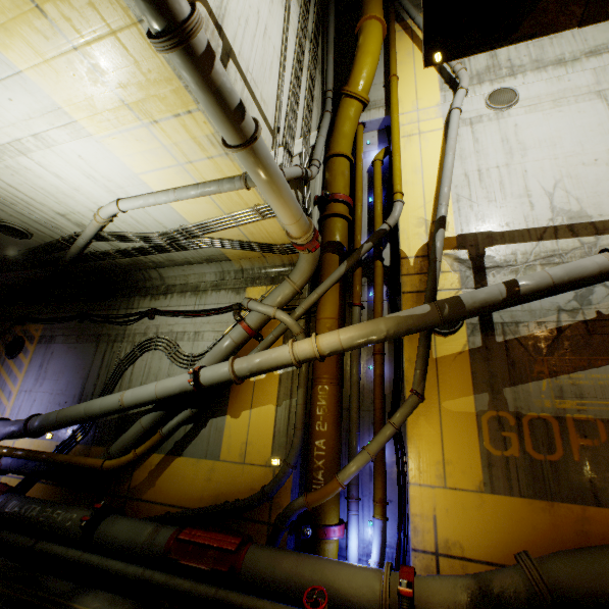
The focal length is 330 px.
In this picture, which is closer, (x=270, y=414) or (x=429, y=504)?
(x=429, y=504)

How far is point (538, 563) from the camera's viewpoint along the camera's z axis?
183 inches

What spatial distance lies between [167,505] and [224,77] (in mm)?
8809

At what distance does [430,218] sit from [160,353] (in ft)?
27.4

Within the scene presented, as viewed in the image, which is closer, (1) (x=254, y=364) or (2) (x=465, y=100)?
(1) (x=254, y=364)

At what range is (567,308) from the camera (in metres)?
6.54

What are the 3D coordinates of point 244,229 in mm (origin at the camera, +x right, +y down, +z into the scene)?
(-1447, -1825, 7848)

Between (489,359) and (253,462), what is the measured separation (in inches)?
221

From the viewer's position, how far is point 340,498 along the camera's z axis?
7.11 m

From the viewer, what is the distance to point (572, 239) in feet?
22.8

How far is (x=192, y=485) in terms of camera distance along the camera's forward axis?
25.8ft

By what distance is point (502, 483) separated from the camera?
19.4ft

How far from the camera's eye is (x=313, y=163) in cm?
852

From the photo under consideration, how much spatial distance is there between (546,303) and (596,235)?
1.89 metres

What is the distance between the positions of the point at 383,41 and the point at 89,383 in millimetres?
14092

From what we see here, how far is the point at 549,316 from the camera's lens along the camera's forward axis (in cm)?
660

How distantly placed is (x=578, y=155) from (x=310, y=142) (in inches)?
258

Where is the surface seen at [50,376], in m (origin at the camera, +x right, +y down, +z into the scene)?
(-8.23, 2.34, 10.76)

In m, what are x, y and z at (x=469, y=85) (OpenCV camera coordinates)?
(4.85, -6.44, 9.37)

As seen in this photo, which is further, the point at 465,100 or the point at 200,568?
the point at 465,100

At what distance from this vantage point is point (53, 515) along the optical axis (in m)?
7.41

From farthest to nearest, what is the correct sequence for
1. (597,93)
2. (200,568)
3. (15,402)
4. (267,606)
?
(15,402), (597,93), (200,568), (267,606)

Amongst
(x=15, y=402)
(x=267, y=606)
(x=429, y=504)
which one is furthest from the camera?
(x=15, y=402)
